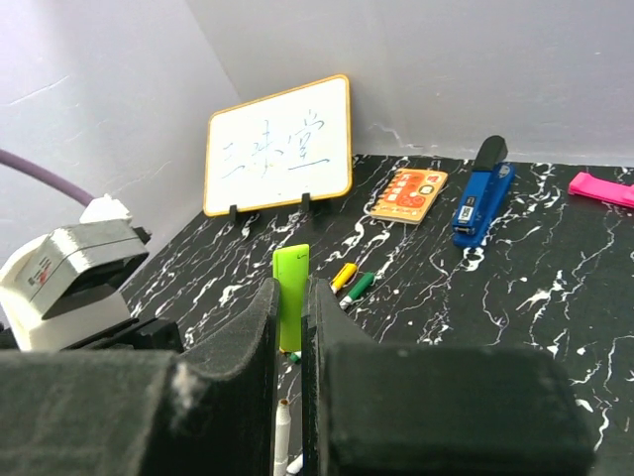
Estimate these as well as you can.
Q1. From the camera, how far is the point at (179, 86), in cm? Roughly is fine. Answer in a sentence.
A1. In this image, the depth of the point at (179, 86) is roughly 76 centimetres.

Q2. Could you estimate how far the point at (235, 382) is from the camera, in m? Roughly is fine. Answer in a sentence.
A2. From the viewpoint of this photo, the point at (235, 382) is 0.05 metres away.

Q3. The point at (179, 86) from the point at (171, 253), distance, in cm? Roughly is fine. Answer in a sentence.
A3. The Euclidean distance from the point at (179, 86) to the point at (171, 253) measures 33 centimetres.

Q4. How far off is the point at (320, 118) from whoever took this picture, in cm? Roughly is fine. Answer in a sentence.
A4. The camera sees the point at (320, 118) at a depth of 65 centimetres.

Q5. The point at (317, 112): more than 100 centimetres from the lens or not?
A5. Nope

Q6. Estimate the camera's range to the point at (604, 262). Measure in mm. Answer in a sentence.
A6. Seen from the camera, the point at (604, 262) lies at a depth of 380 millimetres.

